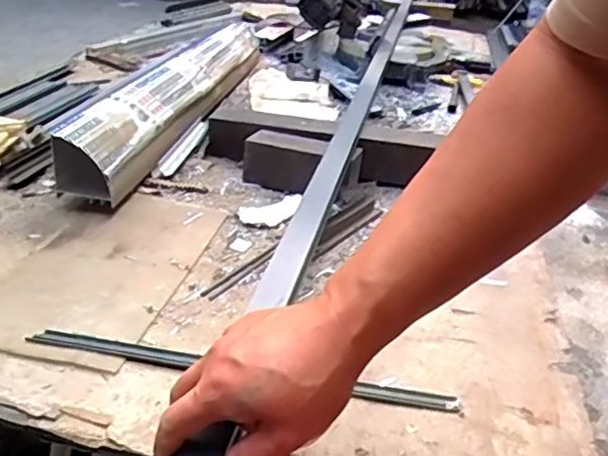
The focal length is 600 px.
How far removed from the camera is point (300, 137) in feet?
3.62

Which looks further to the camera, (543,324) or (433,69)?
(433,69)

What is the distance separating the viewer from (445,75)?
175.1 cm

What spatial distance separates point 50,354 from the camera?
0.60 meters

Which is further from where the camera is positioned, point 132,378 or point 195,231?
point 195,231

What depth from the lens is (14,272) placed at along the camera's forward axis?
2.408 feet

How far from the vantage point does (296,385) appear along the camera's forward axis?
0.39 metres

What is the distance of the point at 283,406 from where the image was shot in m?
0.39

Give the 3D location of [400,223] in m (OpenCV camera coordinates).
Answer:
(0.065, -0.003, 0.411)

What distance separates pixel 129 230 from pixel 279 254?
0.29m

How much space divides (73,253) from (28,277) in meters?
0.07

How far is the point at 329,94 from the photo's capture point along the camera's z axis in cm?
159.0

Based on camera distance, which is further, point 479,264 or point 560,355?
point 560,355

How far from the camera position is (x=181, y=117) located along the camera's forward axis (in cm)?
115.6

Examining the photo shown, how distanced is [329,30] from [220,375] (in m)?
1.81

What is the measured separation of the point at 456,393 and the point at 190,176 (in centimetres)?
62.9

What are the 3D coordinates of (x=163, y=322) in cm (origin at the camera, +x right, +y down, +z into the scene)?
(-16.2, 10.9, 67.8)

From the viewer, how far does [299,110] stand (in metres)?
1.49

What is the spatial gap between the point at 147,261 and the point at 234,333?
0.39m

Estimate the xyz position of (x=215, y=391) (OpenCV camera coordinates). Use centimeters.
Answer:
(-6.0, 11.1, 40.1)

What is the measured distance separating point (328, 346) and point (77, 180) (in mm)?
658

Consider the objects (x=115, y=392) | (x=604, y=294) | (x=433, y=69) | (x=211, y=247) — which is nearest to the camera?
(x=115, y=392)

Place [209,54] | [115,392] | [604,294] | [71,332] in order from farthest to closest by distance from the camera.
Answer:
1. [604,294]
2. [209,54]
3. [71,332]
4. [115,392]
